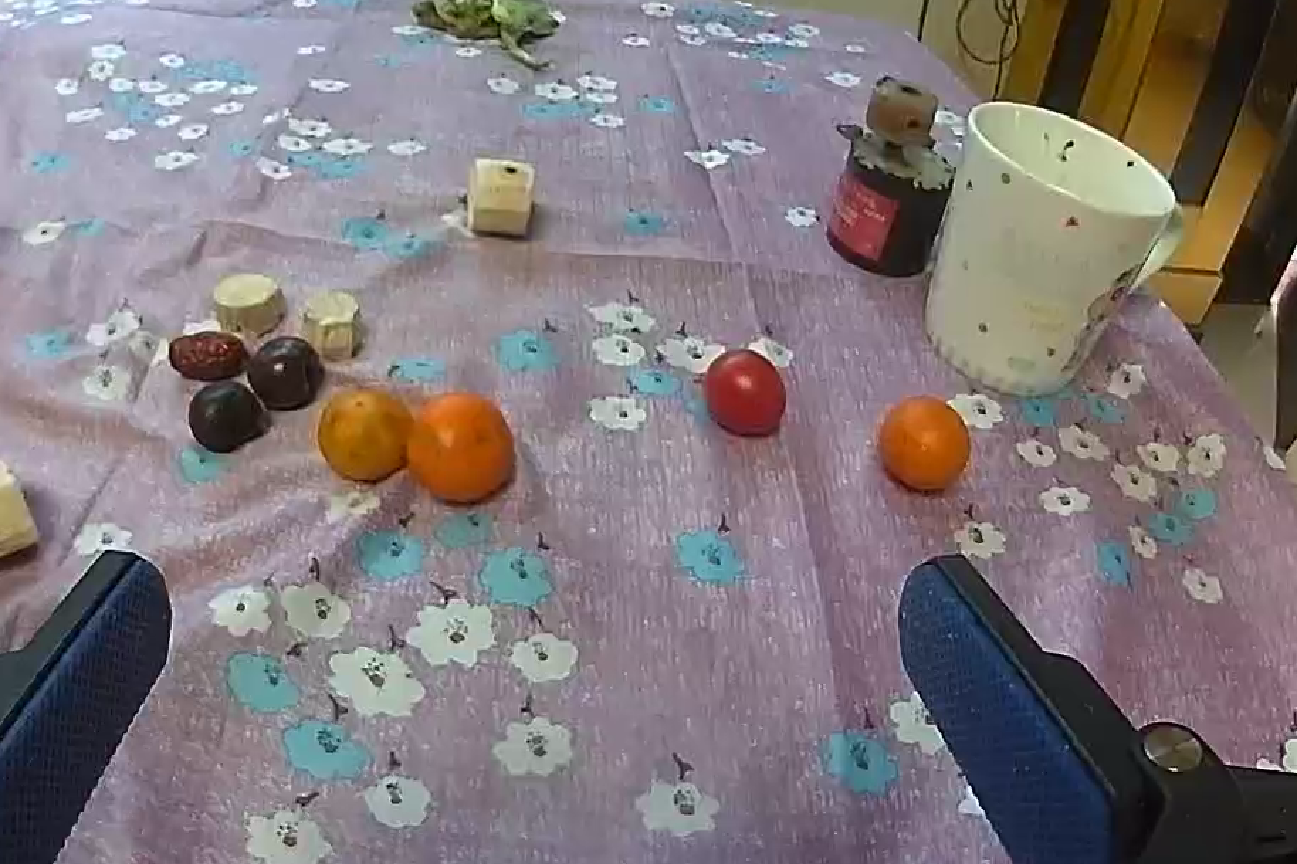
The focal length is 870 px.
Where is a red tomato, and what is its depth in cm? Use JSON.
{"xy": [745, 392], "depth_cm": 30.7}
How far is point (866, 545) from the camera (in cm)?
27.4
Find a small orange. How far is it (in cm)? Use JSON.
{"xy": [461, 444], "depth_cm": 27.2}
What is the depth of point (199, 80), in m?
0.564
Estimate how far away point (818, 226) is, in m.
0.448
